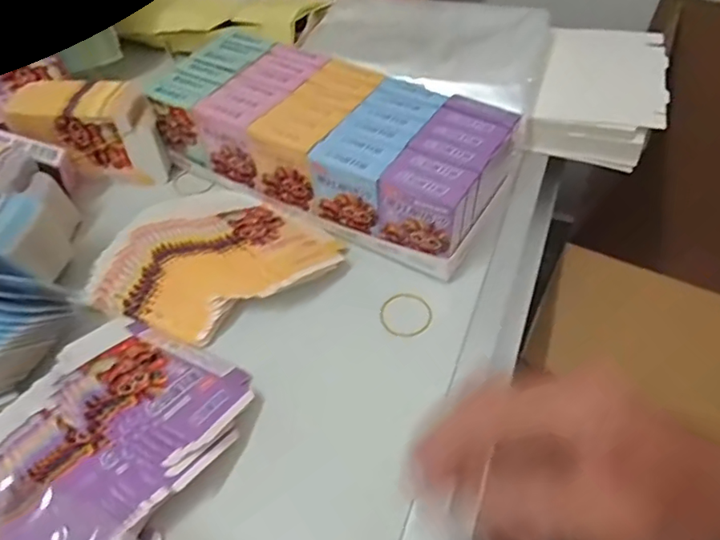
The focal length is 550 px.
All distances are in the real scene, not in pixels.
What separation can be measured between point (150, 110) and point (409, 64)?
0.275m

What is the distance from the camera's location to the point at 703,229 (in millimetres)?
800

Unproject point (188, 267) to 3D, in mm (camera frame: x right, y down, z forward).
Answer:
(-147, -2, 472)

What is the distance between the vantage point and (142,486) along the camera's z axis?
0.354 m

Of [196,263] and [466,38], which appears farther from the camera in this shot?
[466,38]

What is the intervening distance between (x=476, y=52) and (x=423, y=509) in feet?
1.587

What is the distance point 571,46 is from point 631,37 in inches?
2.88

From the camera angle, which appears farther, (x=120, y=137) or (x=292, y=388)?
(x=120, y=137)

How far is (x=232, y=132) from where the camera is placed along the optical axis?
50.1 centimetres

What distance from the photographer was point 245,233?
0.493 meters

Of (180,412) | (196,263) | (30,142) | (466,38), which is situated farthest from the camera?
(466,38)

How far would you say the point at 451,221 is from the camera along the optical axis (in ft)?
1.379

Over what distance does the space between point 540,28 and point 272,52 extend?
0.287 m

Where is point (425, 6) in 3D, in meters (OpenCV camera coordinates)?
(0.079, -0.318, 0.666)

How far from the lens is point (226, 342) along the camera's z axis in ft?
1.516

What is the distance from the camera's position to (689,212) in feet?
2.636

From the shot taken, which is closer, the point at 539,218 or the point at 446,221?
the point at 446,221

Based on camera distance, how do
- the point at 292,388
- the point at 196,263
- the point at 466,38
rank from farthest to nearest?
the point at 466,38, the point at 196,263, the point at 292,388

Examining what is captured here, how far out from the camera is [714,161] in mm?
721

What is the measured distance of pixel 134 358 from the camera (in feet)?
1.388

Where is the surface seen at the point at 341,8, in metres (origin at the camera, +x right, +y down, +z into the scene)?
(-0.022, -0.310, 0.655)

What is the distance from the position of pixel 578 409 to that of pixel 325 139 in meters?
0.313

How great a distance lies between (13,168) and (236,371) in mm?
279
